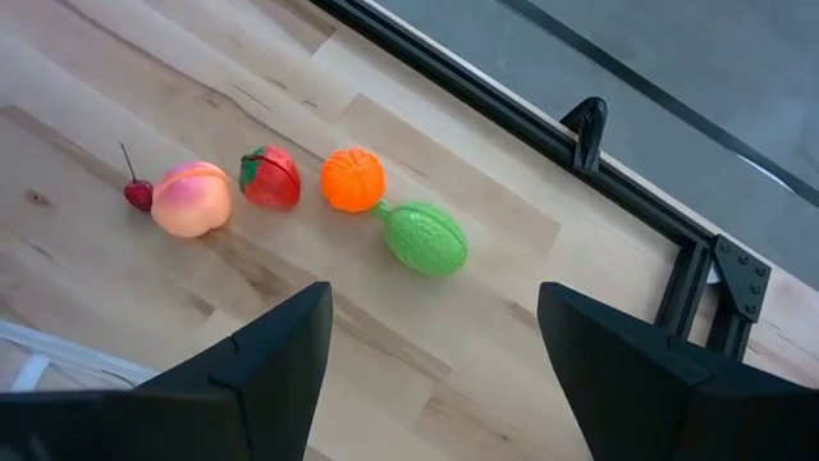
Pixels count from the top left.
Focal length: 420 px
**Question:** Tell me the width of the red strawberry at (269, 177) in the real world.
**Answer:** 4.2 centimetres.

**Question:** distance from camera to the red strawberry at (269, 177)?
**Answer:** 30.4 centimetres.

